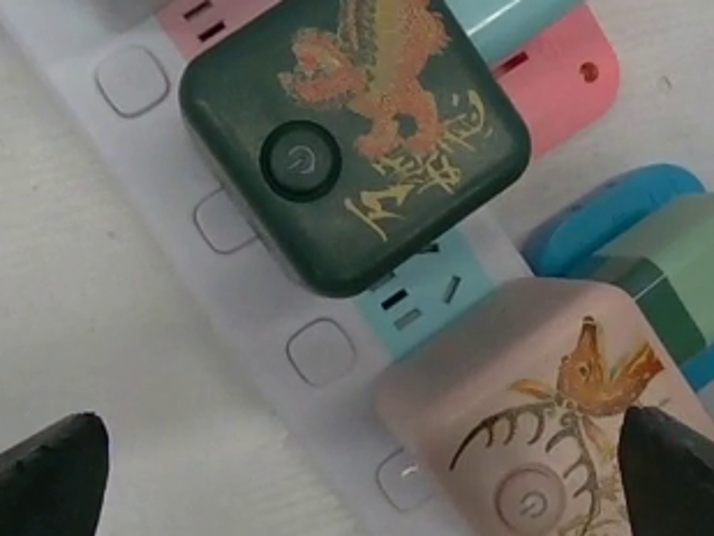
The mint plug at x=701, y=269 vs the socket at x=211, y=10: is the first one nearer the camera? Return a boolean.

True

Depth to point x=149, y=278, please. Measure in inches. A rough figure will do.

Around 10 in.

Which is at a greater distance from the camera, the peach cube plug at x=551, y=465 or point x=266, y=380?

Point x=266, y=380.

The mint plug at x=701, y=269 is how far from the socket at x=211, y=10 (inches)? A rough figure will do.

Around 6 in.

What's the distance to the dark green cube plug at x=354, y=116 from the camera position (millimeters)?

Around 177 mm.

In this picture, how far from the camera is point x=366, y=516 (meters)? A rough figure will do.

Around 0.27 m.

